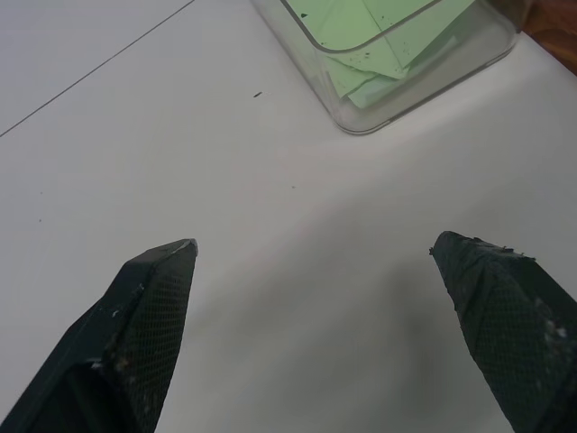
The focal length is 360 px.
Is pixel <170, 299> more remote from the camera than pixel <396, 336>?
Nope
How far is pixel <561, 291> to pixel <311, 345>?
3 in or so.
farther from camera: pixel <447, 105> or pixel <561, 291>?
pixel <447, 105>
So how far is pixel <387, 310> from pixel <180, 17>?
Straight line: 9 in.
